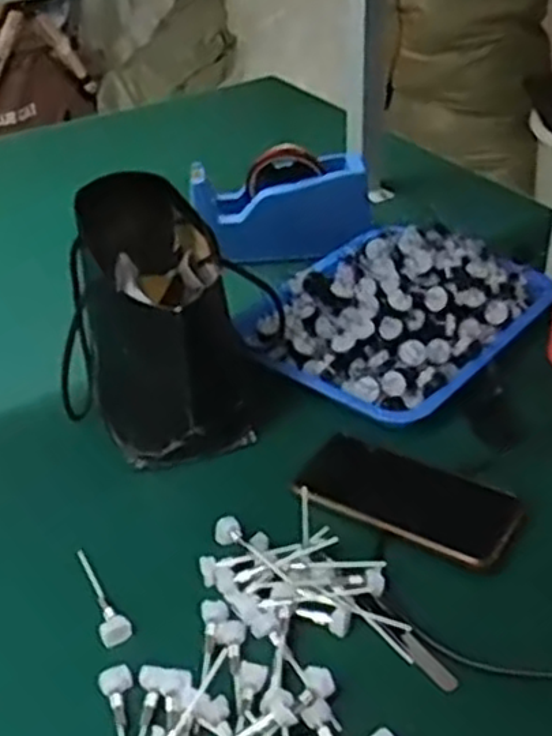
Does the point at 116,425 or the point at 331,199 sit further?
the point at 331,199

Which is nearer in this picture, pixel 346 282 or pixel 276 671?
pixel 276 671

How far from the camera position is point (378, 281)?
781 millimetres

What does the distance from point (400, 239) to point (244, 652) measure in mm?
412

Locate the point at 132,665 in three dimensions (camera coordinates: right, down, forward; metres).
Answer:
(-0.091, 0.190, 0.556)

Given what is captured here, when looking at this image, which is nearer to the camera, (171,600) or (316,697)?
(316,697)

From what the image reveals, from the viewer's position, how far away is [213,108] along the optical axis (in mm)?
1311

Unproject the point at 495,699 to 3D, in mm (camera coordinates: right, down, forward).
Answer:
(133, 201, 518)

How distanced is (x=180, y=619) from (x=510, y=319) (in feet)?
1.393

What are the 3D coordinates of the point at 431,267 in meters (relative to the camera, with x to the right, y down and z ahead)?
(0.144, -0.093, 0.796)

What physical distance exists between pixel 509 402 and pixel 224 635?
1.055ft

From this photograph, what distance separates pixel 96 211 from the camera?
30.05 inches

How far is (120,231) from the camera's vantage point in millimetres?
776

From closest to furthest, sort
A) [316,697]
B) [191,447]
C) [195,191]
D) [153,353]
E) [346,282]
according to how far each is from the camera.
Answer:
[316,697] < [153,353] < [191,447] < [346,282] < [195,191]

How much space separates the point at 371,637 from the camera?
56.3 cm

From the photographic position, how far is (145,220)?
777 mm

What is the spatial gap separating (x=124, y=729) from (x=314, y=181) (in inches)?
23.96

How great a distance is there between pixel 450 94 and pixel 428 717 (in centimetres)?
248.2

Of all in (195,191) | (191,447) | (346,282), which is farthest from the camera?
(195,191)

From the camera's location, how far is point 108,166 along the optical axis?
124.2cm

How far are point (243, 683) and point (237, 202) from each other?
59.9 centimetres

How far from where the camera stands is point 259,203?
94.8cm

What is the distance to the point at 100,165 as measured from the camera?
1237 millimetres
